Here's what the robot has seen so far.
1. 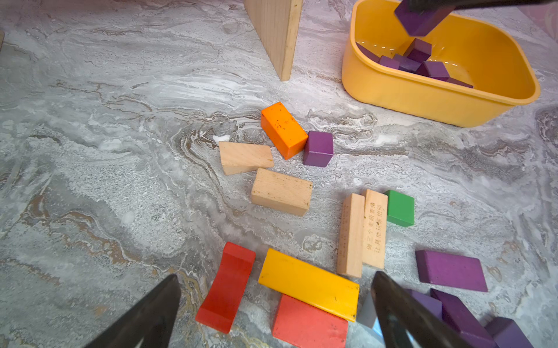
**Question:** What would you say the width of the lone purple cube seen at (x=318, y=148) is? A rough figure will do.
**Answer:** 0.03 meters

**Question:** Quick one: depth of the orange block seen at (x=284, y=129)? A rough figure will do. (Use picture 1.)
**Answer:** 0.23 meters

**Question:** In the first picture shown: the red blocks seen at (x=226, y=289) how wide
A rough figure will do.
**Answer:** 0.03 meters

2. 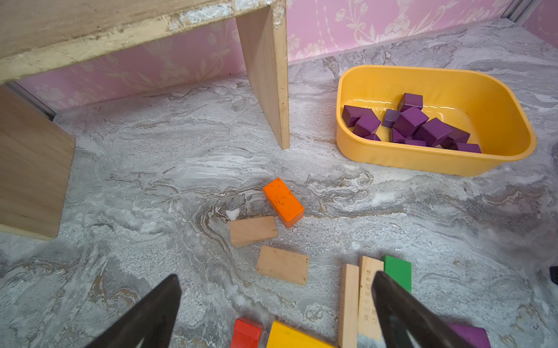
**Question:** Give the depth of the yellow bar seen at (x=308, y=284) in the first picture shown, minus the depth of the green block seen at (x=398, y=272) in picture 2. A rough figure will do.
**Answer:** -0.05 meters

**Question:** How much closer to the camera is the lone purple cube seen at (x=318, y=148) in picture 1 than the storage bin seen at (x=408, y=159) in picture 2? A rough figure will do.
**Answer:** 0.05 meters

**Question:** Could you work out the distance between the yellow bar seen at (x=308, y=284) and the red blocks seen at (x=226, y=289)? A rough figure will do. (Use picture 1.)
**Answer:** 0.07 meters

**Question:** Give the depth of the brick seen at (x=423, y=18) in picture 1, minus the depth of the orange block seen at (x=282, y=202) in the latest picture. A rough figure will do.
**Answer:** -0.10 meters

